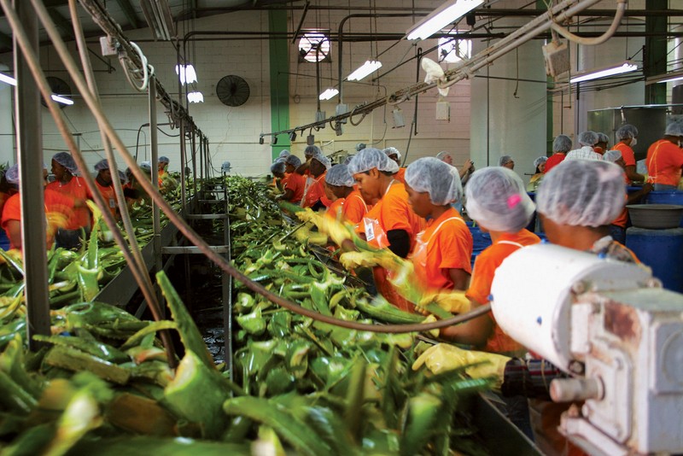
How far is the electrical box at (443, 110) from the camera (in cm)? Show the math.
Edge pixels: (443, 100), (443, 120)
Actual size ≈ 21.9 cm
Size in the image = 120 − 100 = 20 px
Focal length ≈ 550 px
Depth = focal length × actual size ÷ size in the image = 550 × 21.9 ÷ 20 = 602.2 cm
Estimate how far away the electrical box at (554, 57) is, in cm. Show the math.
Edge pixels: (553, 41), (553, 78)
Actual size ≈ 24.4 cm
Size in the image = 78 − 41 = 37 px
Depth = focal length × actual size ÷ size in the image = 550 × 24.4 ÷ 37 = 362.7 cm
